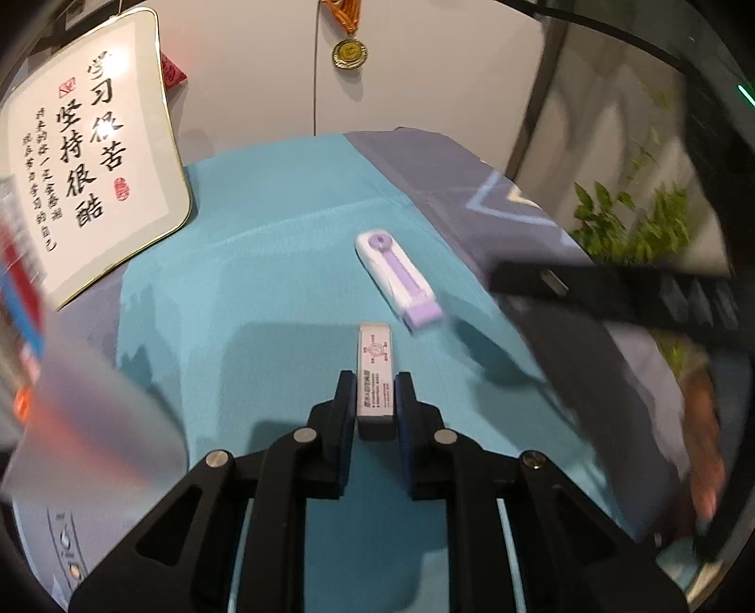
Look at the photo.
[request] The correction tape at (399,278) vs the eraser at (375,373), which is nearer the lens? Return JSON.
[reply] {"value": "eraser"}
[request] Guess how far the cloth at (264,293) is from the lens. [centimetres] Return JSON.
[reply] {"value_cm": 16.8}
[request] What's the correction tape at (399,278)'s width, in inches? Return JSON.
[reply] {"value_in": 1.0}
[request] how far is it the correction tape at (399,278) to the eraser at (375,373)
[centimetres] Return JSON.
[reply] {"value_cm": 6.5}
